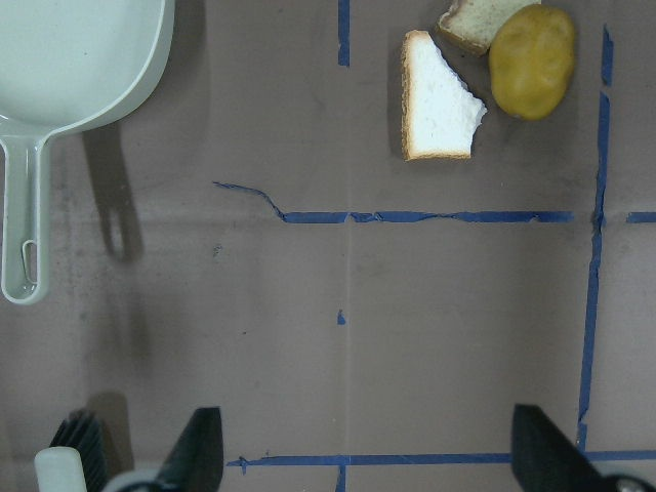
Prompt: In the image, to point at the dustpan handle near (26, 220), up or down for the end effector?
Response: Up.

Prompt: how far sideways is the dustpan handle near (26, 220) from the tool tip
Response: 9.6 inches left.

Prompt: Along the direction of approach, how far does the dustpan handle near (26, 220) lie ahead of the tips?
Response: 8.1 inches.

